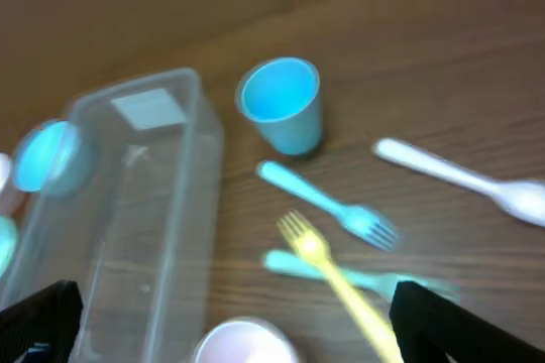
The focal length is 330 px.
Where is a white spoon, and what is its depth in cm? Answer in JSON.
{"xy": [527, 197], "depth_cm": 25.7}
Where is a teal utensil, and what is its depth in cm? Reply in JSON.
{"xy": [282, 262], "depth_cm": 31.3}
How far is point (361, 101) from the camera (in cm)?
36.6
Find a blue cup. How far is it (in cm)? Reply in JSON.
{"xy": [278, 92], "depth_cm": 34.3}
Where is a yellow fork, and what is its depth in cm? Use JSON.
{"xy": [305, 238], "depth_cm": 30.8}
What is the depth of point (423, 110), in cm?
33.3
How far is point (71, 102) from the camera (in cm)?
61.2
